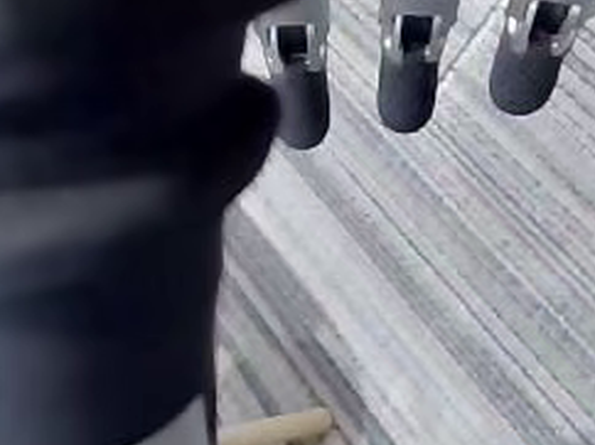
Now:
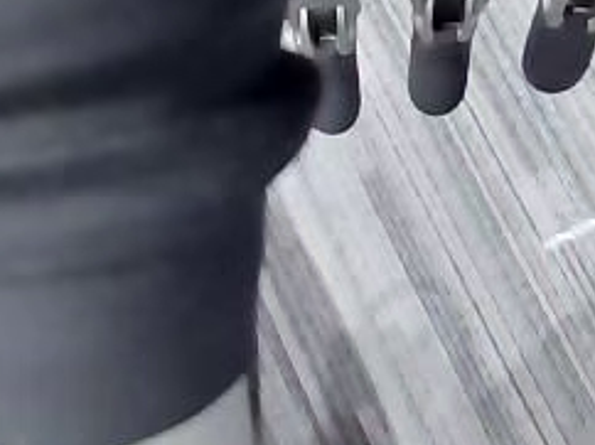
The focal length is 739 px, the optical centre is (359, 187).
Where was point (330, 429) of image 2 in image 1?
[301, 358]
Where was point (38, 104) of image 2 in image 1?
on the gripper
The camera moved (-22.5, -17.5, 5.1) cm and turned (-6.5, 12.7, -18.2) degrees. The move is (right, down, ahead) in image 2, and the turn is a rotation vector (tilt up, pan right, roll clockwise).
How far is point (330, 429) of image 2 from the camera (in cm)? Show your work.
Same point in image 1: (301, 358)
Lens distortion: small
With the camera's turn undone = (301, 358) rotated by (6.5, -12.7, 18.2) degrees = (96, 225)
Parallax in x = 96 − 330 = -234 px
Pixels from centre = 96 − 359 = -263 px
Depth = (focal length × move right − pixels from centre × move ahead) / parallax = (739 × (-22.5) − (-263) × 5.1) / (-234) = (-16627.5 − (-1341.3)) / (-234) = -15286.2 / (-234) = 65.3 cm
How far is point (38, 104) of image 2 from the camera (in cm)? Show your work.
Same point in image 1: it moves with the camera, so can't triangulate
Estimated depth ≈ 4.7 cm
